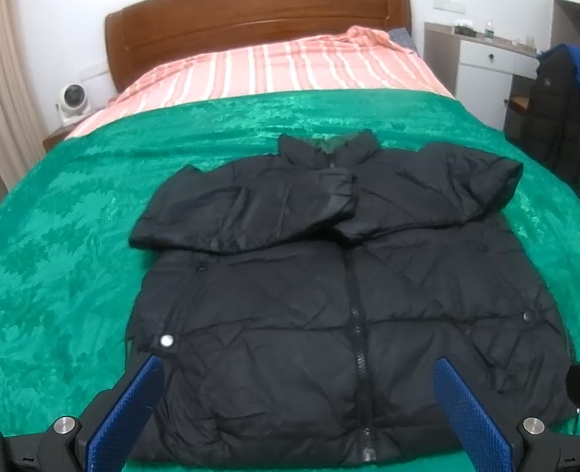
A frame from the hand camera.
**farther from camera: the surface at (547, 282) than the surface at (350, 14)? Return a boolean.**
False

**What's nearer the camera in this picture, the surface at (313, 345) or the surface at (430, 228)?**
The surface at (313, 345)

**From this vantage point, how far off is the surface at (423, 408), in centimeters?**
22.0 cm

**Which has the larger depth value, the surface at (247, 119) or the surface at (234, 199)?**
The surface at (247, 119)

**how far is it the surface at (313, 345) to the surface at (547, 282)
In centimeters, please.**
38.5 cm

